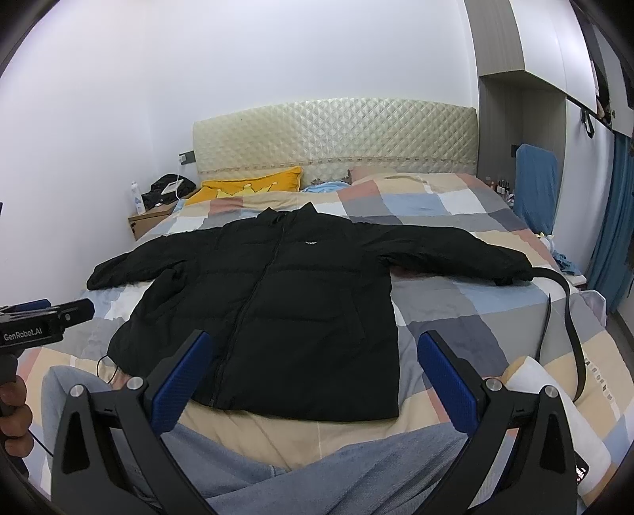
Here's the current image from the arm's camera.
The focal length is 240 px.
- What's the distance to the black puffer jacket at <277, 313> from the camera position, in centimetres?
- 42 centimetres
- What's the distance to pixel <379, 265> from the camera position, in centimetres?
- 54 centimetres
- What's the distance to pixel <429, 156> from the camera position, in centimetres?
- 117 centimetres
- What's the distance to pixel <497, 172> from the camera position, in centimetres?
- 116 centimetres
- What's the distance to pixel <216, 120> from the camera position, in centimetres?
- 122 centimetres
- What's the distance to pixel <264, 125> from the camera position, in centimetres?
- 121 centimetres
